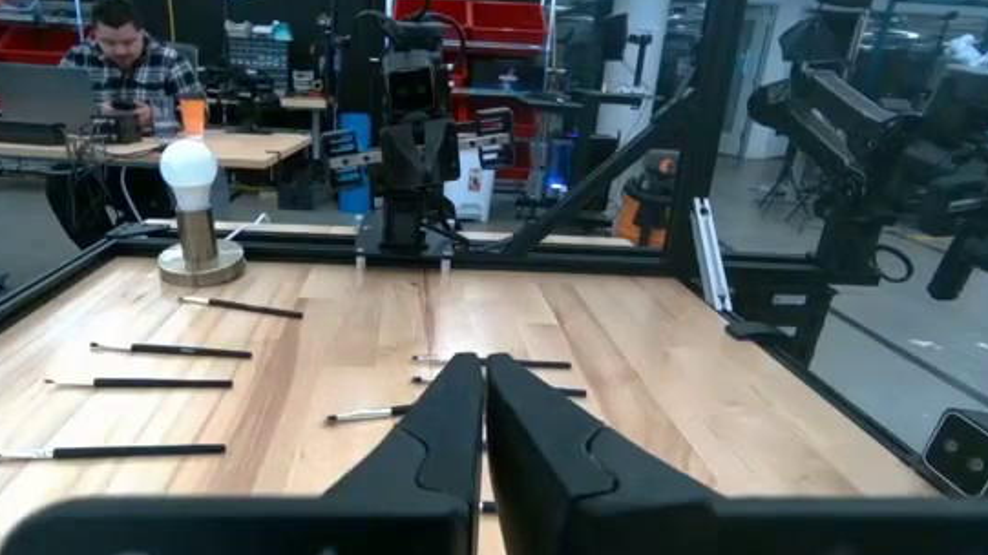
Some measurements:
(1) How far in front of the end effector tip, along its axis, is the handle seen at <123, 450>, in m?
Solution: 0.224 metres forward.
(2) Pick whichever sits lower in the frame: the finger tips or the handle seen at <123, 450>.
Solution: The handle seen at <123, 450>.
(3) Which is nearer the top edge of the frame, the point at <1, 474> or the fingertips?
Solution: The fingertips.
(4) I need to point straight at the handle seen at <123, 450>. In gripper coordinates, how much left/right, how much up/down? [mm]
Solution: 210 millimetres to the left, 178 millimetres down.
